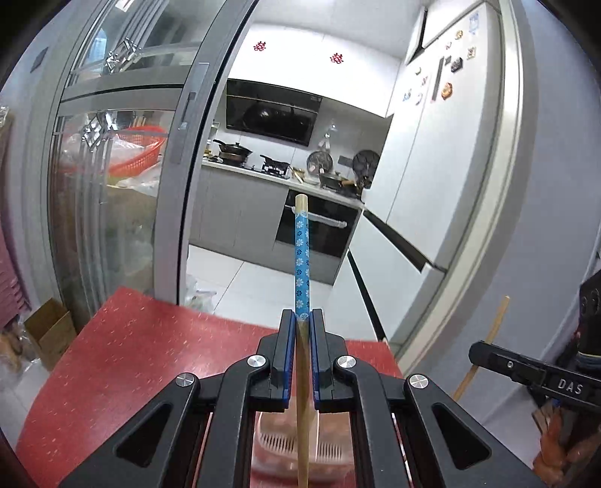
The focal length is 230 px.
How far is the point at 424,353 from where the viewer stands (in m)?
0.477

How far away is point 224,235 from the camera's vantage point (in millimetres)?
1943

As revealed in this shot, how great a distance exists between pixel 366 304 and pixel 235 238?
1.381 metres

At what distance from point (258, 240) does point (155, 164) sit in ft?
4.588

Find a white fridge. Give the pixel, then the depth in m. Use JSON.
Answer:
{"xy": [443, 142], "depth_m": 0.580}

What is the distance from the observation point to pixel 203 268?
1.717 m

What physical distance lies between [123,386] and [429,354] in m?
0.655

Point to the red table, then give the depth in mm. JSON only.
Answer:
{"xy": [123, 360], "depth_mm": 304}

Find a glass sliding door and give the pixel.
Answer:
[123, 179]

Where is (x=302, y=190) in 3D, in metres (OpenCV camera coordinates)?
(-0.004, -0.528, 1.782)

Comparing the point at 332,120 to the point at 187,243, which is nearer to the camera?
the point at 187,243

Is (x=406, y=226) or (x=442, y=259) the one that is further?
(x=406, y=226)

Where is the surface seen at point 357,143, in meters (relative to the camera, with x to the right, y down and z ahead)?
(0.537, -1.130, 2.072)

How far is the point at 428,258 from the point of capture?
57.7cm

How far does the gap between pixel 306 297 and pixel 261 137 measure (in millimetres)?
2318

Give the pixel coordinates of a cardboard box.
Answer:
(51,330)

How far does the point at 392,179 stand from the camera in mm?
991

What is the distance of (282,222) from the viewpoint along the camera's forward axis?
1.886 m

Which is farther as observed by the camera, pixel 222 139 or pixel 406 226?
pixel 222 139

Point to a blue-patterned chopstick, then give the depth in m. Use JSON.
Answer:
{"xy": [301, 255], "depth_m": 0.142}

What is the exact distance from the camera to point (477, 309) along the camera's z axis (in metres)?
0.424

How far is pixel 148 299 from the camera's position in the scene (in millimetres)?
479

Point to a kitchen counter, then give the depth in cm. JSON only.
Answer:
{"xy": [295, 183], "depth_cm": 176.1}
